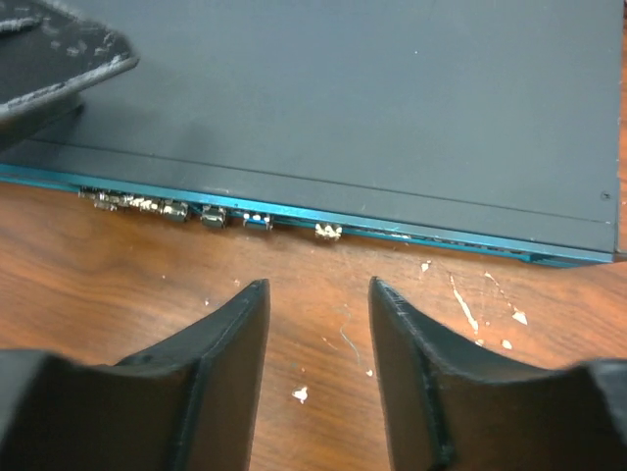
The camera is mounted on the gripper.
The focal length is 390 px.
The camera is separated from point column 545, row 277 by 9 inches.
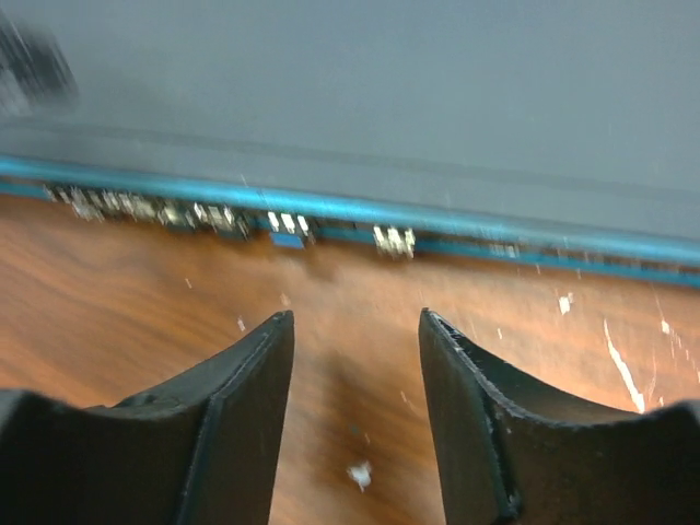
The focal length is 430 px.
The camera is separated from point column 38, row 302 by 8 inches.
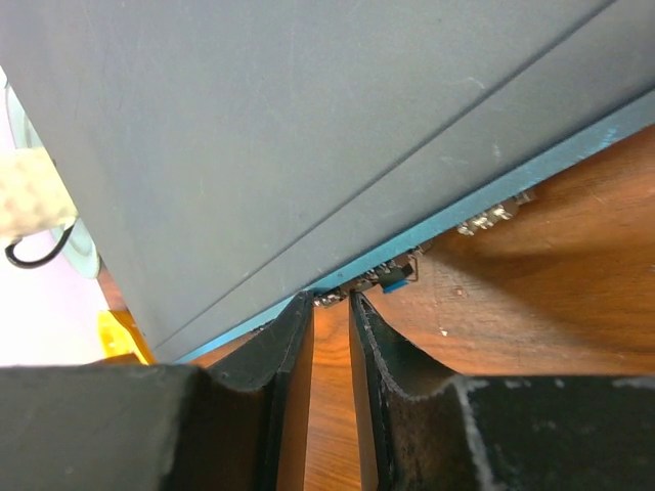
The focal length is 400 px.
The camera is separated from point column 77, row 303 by 21 inches.
